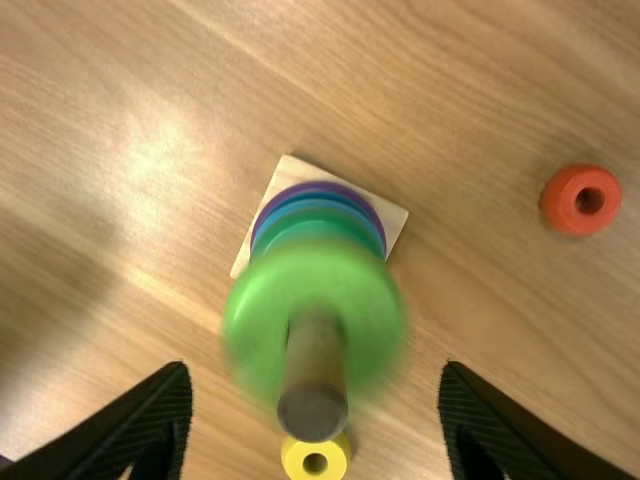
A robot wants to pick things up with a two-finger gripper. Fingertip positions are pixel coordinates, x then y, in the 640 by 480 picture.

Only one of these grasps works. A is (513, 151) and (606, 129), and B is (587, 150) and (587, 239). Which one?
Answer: B

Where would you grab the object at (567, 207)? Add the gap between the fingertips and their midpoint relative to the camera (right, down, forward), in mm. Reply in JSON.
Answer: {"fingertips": [[559, 248], [585, 147]], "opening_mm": 65, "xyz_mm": [165, -27, 245]}

